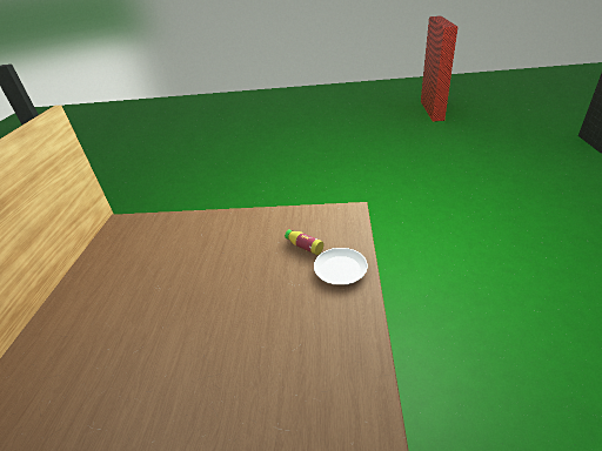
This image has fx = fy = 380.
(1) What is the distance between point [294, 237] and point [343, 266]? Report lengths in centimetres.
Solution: 17 cm
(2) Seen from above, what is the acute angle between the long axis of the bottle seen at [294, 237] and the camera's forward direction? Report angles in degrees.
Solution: 47°
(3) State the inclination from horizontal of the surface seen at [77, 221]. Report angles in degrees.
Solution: 90°
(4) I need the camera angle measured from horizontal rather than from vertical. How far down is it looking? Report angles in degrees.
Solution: 37°
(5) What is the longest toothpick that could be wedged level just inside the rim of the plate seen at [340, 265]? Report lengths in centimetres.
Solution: 14 cm
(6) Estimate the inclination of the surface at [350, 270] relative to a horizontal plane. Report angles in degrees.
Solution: 0°
